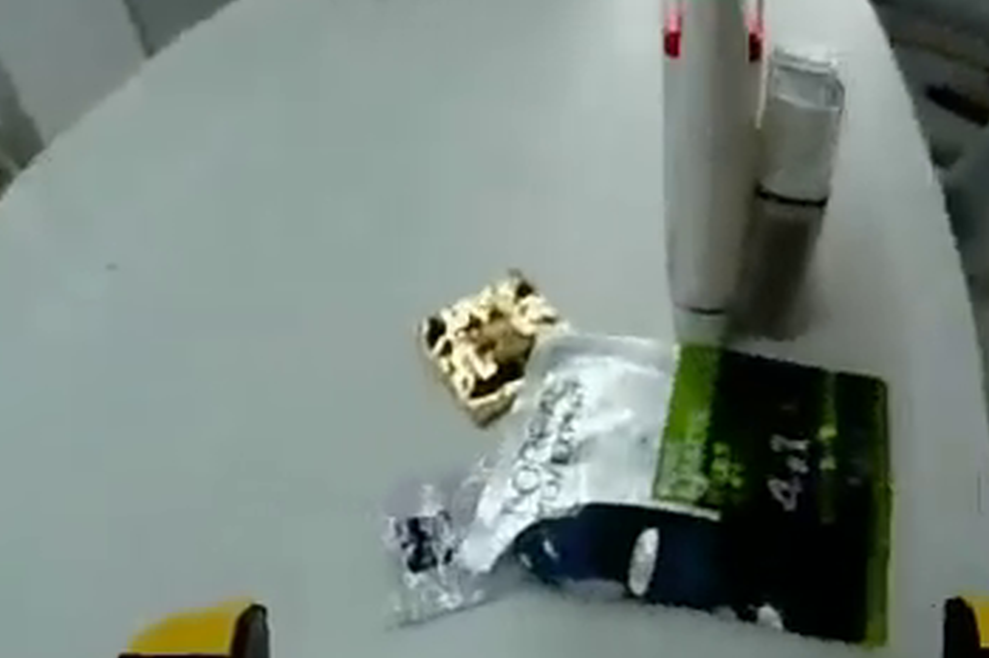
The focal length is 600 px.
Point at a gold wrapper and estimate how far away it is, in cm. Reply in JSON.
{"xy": [481, 337], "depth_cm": 27.7}
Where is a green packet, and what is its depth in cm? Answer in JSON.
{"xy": [770, 441], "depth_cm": 22.9}
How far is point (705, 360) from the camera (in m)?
0.256
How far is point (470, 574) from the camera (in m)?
0.209
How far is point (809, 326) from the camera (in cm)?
26.7
